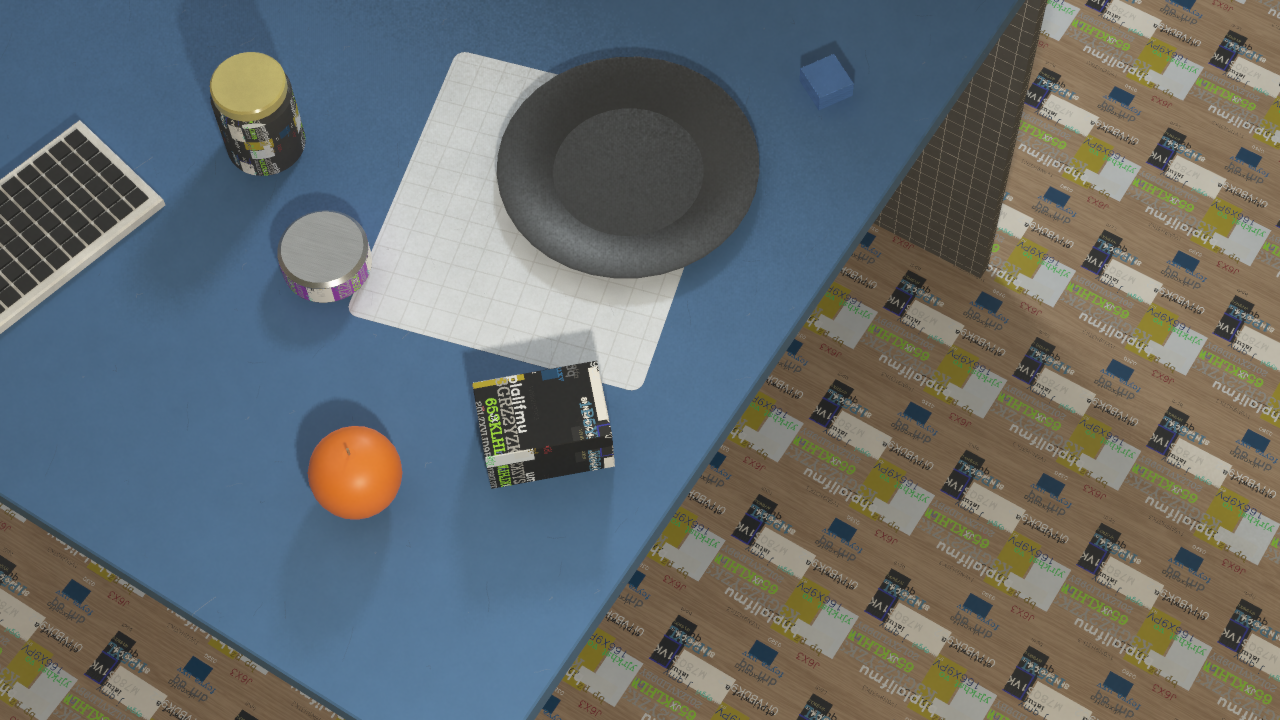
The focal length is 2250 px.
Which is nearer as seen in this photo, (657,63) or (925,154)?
(657,63)

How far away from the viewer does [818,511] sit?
266.5 centimetres

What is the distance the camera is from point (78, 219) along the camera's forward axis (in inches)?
84.16

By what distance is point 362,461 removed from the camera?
6.391ft

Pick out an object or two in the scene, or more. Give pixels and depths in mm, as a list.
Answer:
- can [324, 256]: 2090 mm
- jar [257, 114]: 2084 mm

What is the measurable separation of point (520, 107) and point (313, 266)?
0.264 meters

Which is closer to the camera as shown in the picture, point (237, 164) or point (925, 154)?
point (237, 164)

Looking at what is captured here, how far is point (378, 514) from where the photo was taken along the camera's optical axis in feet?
6.580

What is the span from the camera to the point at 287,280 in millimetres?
2097

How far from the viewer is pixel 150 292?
211.8cm

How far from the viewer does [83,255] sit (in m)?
2.122

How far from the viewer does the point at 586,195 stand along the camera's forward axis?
7.056 ft

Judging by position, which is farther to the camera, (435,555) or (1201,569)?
(1201,569)

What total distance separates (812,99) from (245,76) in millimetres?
545

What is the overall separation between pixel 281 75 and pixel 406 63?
0.172 meters

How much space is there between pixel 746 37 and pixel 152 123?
1.939ft

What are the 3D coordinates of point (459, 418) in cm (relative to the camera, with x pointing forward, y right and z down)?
(204.8, -16.4, 5.3)

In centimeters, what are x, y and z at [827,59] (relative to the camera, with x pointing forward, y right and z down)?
(219.5, 18.3, -29.3)
